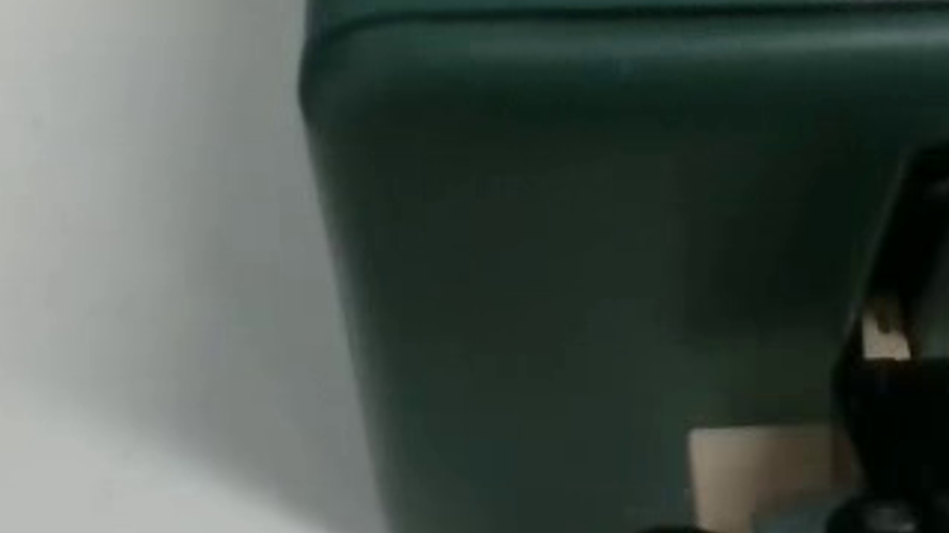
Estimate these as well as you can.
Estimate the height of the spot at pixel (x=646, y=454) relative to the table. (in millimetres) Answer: 62
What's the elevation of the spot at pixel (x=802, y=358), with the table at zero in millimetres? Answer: 95
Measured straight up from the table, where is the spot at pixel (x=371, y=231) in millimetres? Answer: 130
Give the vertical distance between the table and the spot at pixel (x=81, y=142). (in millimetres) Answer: 0
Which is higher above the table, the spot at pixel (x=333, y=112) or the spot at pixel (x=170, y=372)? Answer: spot at pixel (x=333, y=112)
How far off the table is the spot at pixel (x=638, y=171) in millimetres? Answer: 143
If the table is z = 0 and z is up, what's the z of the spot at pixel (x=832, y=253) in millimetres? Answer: 125
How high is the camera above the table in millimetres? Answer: 296
